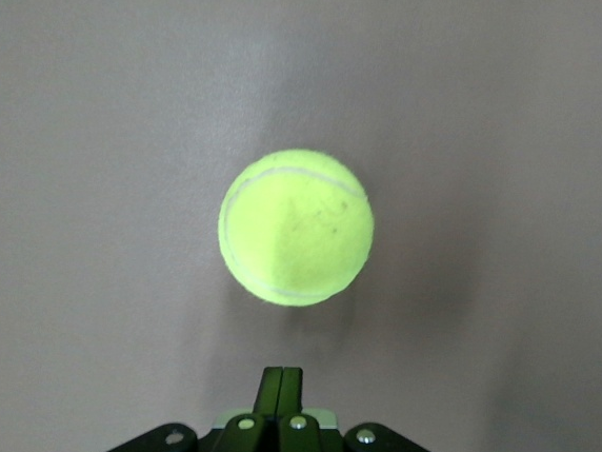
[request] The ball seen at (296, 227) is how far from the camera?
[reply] Estimated at 0.160 m.
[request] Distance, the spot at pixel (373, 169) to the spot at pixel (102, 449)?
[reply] That's roughly 0.197 m.
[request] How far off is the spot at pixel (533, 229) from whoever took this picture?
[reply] 0.200 m, roughly.
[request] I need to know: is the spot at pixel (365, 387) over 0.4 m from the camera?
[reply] No
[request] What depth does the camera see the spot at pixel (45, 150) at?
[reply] Estimated at 0.193 m.
